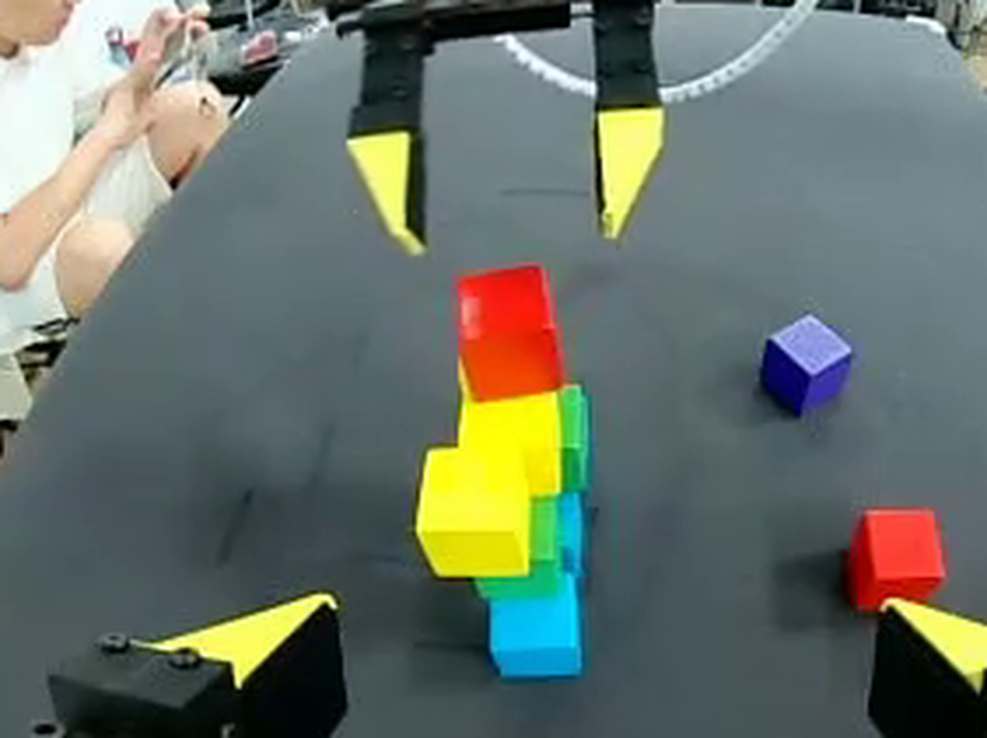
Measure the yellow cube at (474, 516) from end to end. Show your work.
True size ≈ 4.0 cm
Endpoints: (474, 449), (474, 575)
Apparent size = 575 − 449 = 126 px
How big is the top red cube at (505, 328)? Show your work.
True size ≈ 4.1 cm
Endpoints: (497, 274), (517, 398)
Apparent size = √((517 − 497)² + (398 − 274)²) = 126 px
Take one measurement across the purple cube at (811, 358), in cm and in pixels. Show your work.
True size ≈ 4.2 cm
Endpoints: (774, 396), (836, 334)
Apparent size = √((836 − 774)² + (396 − 334)²) = 88 px
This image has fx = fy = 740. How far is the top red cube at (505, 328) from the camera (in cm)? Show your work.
Depth = focal length × true size / apparent size = 740 × 4.1 / 126 = 24.1 cm
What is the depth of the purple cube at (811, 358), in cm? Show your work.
Depth = focal length × true size / apparent size = 740 × 4.2 / 88 = 35.3 cm
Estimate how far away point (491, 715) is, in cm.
24.9
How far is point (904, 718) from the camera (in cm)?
8.8
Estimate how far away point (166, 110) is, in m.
1.070
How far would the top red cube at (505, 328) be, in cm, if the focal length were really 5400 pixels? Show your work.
Depth = focal length × true size / apparent size = 5400 × 4.1 / 126 = 175.7 cm
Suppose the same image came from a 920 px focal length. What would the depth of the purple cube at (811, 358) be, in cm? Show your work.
Depth = focal length × true size / apparent size = 920 × 4.2 / 88 = 43.9 cm
